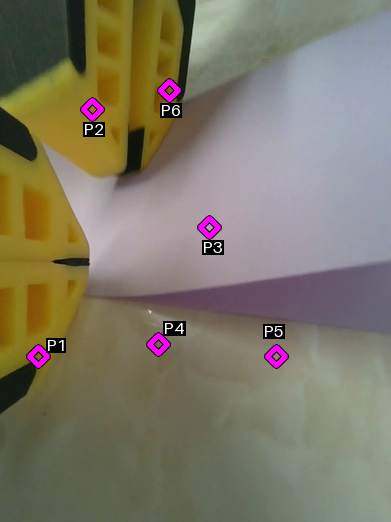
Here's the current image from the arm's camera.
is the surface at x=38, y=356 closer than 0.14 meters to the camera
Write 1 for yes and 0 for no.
1
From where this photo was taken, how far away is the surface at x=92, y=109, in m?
0.094
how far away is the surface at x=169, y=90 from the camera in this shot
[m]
0.124
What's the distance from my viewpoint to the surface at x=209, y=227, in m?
0.099
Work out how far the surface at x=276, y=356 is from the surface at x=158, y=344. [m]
0.029
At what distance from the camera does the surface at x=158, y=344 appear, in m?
0.081
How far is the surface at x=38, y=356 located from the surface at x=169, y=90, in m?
0.107
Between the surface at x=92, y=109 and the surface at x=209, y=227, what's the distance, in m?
0.049
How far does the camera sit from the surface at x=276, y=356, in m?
0.071
